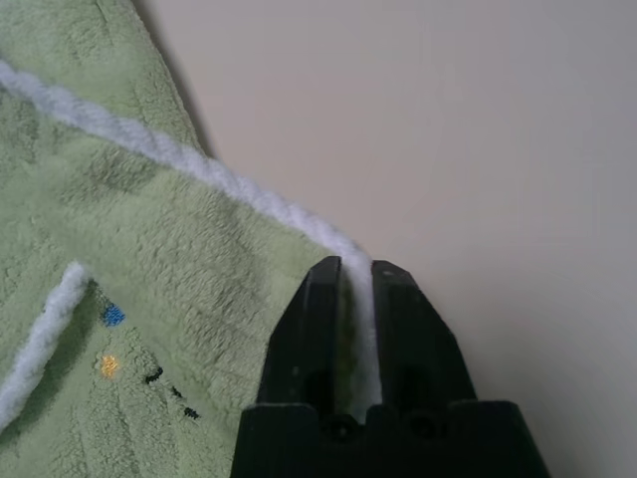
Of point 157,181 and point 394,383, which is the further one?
point 157,181

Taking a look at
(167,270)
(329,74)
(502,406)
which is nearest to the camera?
(502,406)

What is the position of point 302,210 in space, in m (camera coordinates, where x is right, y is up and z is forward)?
(-0.004, 0.011, 0.145)

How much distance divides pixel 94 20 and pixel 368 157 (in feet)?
0.38

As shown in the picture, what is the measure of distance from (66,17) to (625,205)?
21.9cm

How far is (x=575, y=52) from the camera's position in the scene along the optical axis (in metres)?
0.16

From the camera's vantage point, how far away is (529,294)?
137 mm

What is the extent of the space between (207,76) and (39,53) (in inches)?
2.36

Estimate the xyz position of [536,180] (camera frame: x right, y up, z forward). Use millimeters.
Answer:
(87, 23, 149)

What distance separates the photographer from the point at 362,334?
0.382 feet

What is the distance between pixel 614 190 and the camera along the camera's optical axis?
5.77 inches

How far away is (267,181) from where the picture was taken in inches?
5.97

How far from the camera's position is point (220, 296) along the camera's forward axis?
0.383 ft

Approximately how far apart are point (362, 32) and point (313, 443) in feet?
0.55

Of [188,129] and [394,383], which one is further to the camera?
[188,129]

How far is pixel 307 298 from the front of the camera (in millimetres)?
99

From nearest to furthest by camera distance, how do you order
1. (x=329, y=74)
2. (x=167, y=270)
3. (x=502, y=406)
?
(x=502, y=406), (x=167, y=270), (x=329, y=74)

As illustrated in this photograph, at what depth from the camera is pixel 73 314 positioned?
4.94 inches

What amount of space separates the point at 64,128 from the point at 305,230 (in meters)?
0.09

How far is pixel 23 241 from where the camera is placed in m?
0.13

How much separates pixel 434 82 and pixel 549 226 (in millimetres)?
74

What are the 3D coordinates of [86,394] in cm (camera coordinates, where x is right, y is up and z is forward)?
(-7.0, -4.8, 12.0)
